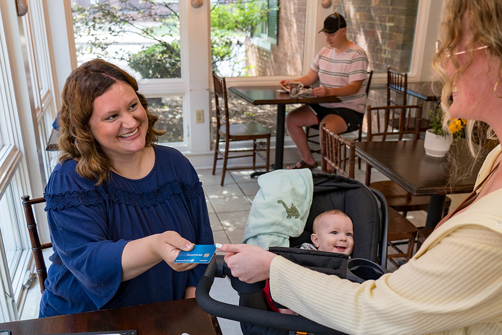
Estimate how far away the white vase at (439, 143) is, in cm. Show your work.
Edges: (424, 140), (449, 148)
True size ≈ 16.3 cm
Size in pixels = sqrt((449 - 424)^2 + (148 - 140)^2) = 26 px
Focal length ≈ 440 px
Depth = focal length * true size / size in pixels = 440 * 16.3 / 26 = 275.8 cm
